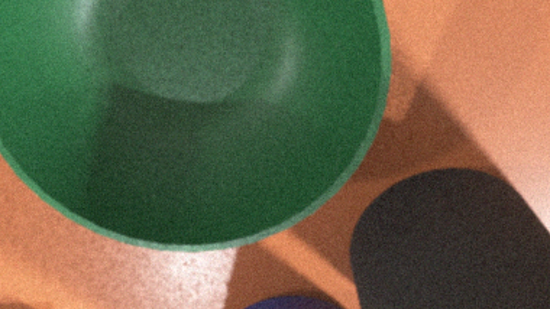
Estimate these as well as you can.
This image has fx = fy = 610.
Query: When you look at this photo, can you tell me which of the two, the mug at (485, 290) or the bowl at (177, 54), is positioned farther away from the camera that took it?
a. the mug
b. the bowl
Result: b
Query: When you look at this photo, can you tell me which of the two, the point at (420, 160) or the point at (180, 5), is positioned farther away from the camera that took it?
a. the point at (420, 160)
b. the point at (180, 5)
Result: a
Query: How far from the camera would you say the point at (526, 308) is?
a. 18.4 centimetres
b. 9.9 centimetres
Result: a
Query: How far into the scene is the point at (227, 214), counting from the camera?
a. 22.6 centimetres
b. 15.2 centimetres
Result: a
